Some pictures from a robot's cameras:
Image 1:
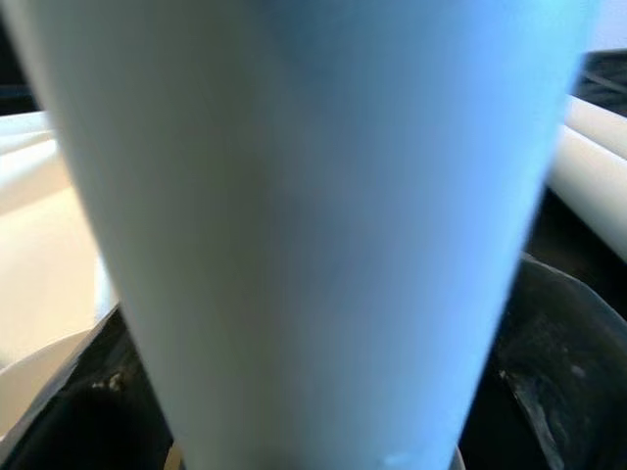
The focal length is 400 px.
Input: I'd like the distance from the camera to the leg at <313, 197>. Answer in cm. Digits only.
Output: 4.9
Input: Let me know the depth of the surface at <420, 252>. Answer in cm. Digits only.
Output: 5.9
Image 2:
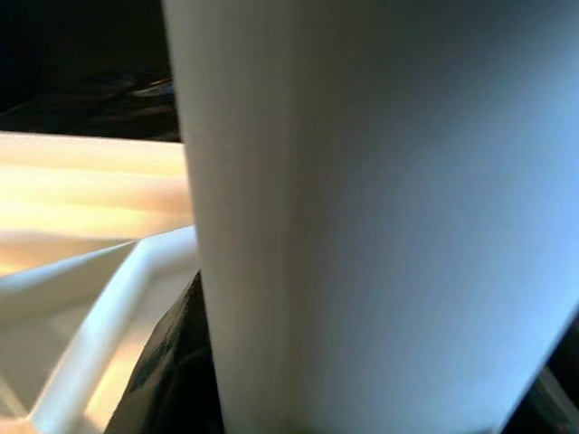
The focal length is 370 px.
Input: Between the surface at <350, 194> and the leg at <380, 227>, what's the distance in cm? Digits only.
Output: 0.6
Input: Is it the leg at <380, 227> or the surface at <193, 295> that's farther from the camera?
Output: surface at <193, 295>
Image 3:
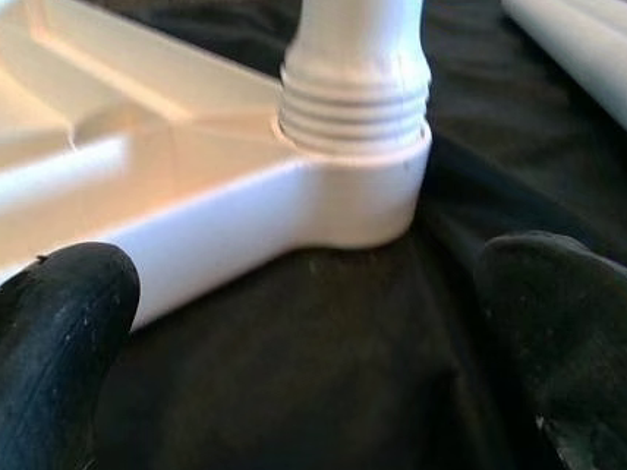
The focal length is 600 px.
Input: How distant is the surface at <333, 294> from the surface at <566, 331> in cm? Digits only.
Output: 11.7
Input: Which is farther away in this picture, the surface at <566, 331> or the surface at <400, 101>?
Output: surface at <400, 101>
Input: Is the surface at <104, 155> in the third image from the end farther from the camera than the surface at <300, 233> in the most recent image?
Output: no
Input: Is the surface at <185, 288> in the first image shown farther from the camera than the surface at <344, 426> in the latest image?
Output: no
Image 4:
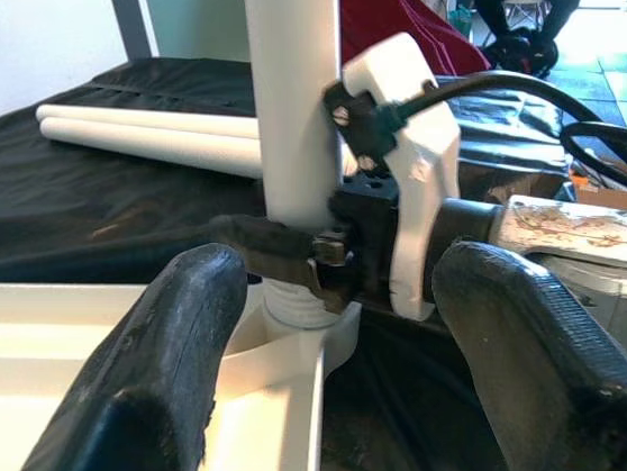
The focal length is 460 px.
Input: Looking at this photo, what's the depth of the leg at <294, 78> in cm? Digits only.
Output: 16.3
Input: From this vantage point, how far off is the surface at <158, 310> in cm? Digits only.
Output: 6.9
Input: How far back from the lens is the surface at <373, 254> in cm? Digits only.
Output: 18.4
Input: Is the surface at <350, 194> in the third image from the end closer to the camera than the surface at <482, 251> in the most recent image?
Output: yes
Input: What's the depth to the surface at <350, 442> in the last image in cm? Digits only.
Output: 22.8
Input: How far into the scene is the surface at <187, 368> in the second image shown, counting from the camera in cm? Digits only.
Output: 6.1
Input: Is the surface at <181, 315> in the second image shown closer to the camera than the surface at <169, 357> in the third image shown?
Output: yes
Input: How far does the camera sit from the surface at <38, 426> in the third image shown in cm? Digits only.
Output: 6.2
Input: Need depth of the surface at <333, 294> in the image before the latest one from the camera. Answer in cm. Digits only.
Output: 19.4
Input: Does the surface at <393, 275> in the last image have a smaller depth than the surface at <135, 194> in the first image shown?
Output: no
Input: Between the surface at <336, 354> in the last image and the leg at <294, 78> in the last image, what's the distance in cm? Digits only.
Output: 15.8
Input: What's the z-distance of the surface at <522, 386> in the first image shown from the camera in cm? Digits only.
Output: 6.1
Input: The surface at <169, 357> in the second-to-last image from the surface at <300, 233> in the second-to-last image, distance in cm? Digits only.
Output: 6.2
